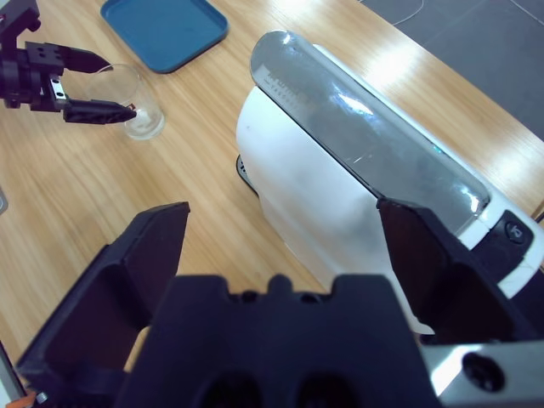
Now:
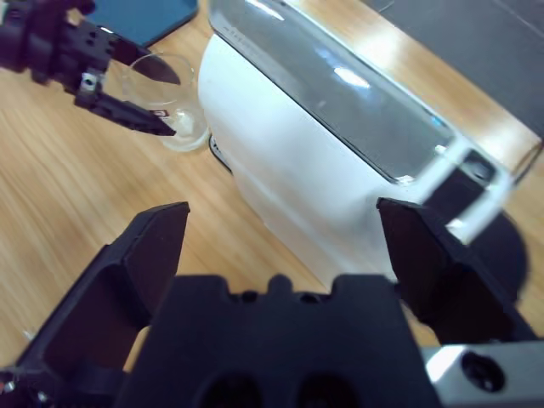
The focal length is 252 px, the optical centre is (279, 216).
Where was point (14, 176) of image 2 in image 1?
[54, 190]
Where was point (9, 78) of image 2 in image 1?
hidden
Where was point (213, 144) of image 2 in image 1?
[239, 164]
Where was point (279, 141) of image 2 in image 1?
[312, 186]
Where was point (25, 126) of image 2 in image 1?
[63, 142]
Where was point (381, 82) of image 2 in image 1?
[411, 134]
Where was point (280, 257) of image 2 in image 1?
[301, 276]
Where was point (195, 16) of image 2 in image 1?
[225, 38]
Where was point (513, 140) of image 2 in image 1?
[539, 163]
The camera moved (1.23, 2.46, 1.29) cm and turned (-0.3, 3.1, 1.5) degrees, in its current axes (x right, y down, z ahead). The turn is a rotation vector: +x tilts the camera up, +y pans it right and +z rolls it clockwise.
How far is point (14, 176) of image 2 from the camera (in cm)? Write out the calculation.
In image 1: (54, 190)
Lens distortion: too large to triangulate
Estimated depth ≈ 35.1 cm
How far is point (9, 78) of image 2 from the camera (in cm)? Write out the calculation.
In image 1: hidden, so can't triangulate
Estimated depth ≈ 39.6 cm
